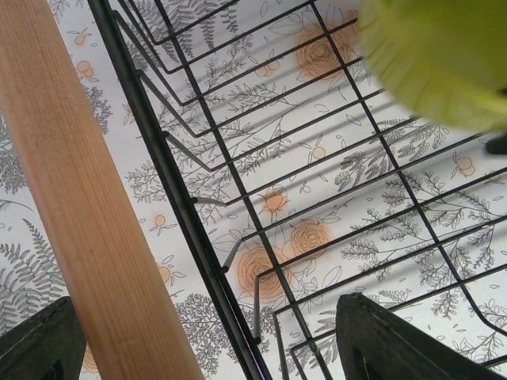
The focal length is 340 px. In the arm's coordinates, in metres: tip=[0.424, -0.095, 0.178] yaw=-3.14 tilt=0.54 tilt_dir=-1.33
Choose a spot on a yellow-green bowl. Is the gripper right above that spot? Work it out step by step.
Yellow-green bowl: at (450, 49)
Going straight down, the gripper lands at: (217, 299)
Offset right in the image ≈ 0.102 m
Offset up in the image ≈ 0.102 m
Image right, in the arm's axes = (cos(yaw), sin(yaw)) = (cos(-3.14), sin(-3.14)) = (-1.000, -0.002)
Image up, in the arm's axes = (-sin(yaw), cos(yaw)) = (0.002, -1.000)
Move = offset right × image right + offset up × image up = 0.102 × (-1.000, -0.002) + 0.102 × (0.002, -1.000) = (-0.102, -0.102) m
Target = tip + move = (0.424, -0.095) + (-0.102, -0.102) = (0.322, -0.197) m
Length of the move = √((-0.102)² + (-0.102)²) = 0.144 m
Lined up (within 0.02 m)? 0.144 ≥ 0.02, so no
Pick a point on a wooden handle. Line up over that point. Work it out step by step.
Wooden handle: at (139, 346)
Going straight down, the gripper lands at: (217, 299)
Offset right in the image ≈ -0.012 m
Offset up in the image ≈ -0.002 m
Image right, in the arm's axes = (cos(yaw), sin(yaw)) = (cos(-3.14), sin(-3.14)) = (-1.000, -0.002)
Image up, in the arm's axes = (-sin(yaw), cos(yaw)) = (0.002, -1.000)
Move = offset right × image right + offset up × image up = -0.012 × (-1.000, -0.002) + (-0.002) × (0.002, -1.000) = (0.012, 0.002) m
Target = tip + move = (0.424, -0.095) + (0.012, 0.002) = (0.436, -0.093) m
Length of the move = √(0.012² + 0.002²) = 0.012 m
Lined up to begin with (within 0.02 m)? 0.012 < 0.02, so yes
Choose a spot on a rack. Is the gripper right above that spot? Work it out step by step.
Rack: at (186, 63)
Going straight down, the gripper lands at: (217, 299)
Offset right in the image ≈ -0.040 m
Offset up in the image ≈ 0.151 m
Image right, in the arm's axes = (cos(yaw), sin(yaw)) = (cos(-3.14), sin(-3.14)) = (-1.000, -0.002)
Image up, in the arm's axes = (-sin(yaw), cos(yaw)) = (0.002, -1.000)
Move = offset right × image right + offset up × image up = -0.040 × (-1.000, -0.002) + 0.151 × (0.002, -1.000) = (0.040, -0.151) m
Target = tip + move = (0.424, -0.095) + (0.040, -0.151) = (0.464, -0.246) m
Length of the move = √(0.040² + (-0.151)²) = 0.156 m
Lined up (within 0.02 m)? 0.156 ≥ 0.02, so no
